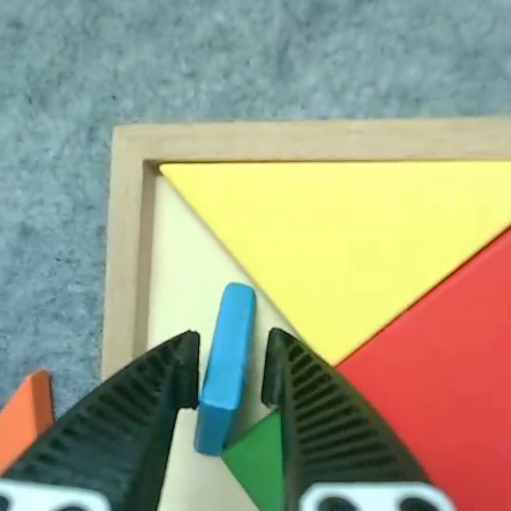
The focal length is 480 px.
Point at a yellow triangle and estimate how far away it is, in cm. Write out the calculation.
Location: (343, 242)
Edges: (360, 163), (361, 343)
Size in the image = sqrt((361 - 360)^2 + (343 - 163)^2) = 180 px
Physical size: about 4.2 cm
Depth = focal length * physical size / size in the image = 480 * 4.2 / 180 = 11.2 cm
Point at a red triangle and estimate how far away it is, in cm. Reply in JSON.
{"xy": [461, 373], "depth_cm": 10.6}
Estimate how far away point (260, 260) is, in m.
0.12
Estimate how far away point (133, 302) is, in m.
0.13
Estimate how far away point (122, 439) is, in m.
0.09
